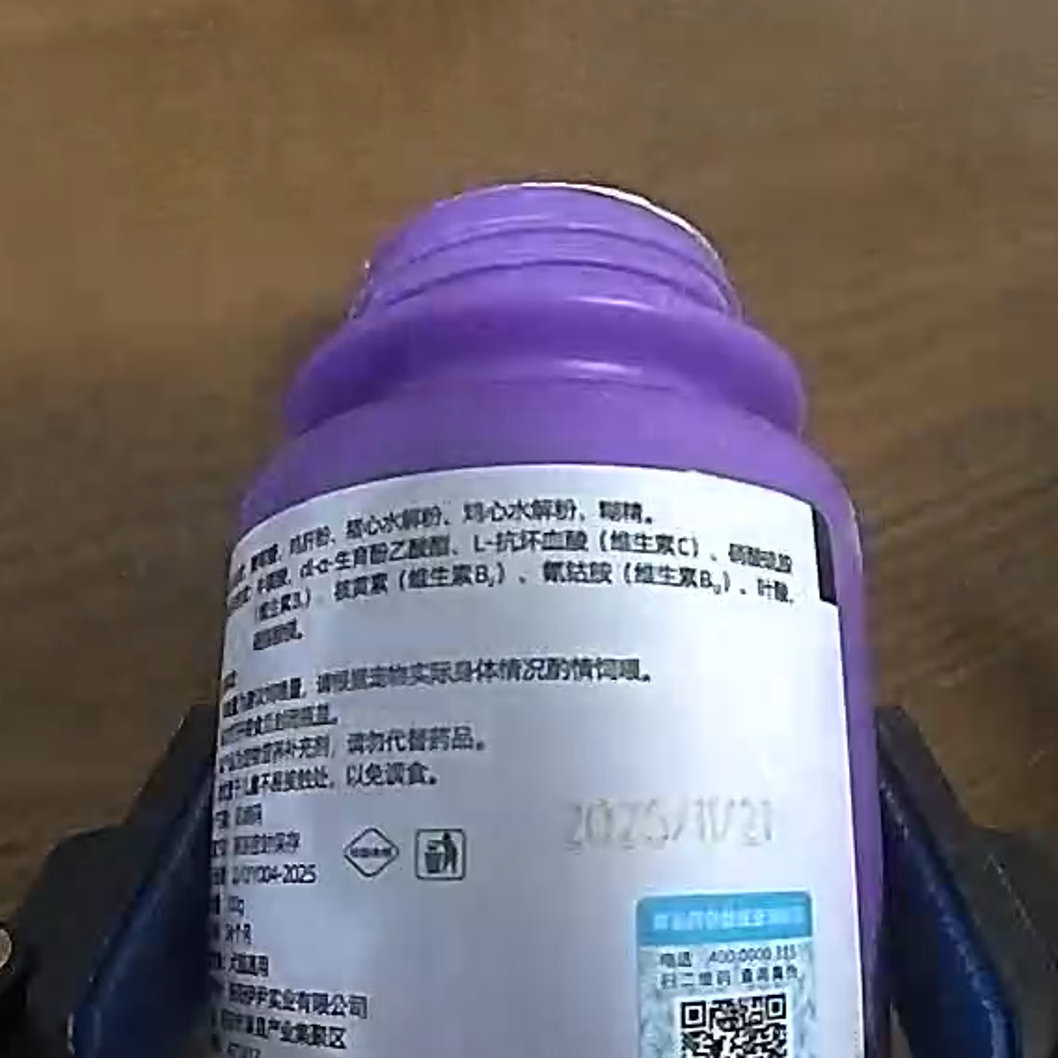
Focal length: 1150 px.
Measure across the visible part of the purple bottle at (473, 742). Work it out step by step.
True size: about 5.3 cm
Edge pixels: (221, 735), (873, 754)
Apparent size = sqrt((873 - 221)^2 + (754 - 735)^2) = 652 px
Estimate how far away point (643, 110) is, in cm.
20.8
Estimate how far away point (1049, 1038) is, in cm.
6.8
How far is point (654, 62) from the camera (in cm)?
21.6
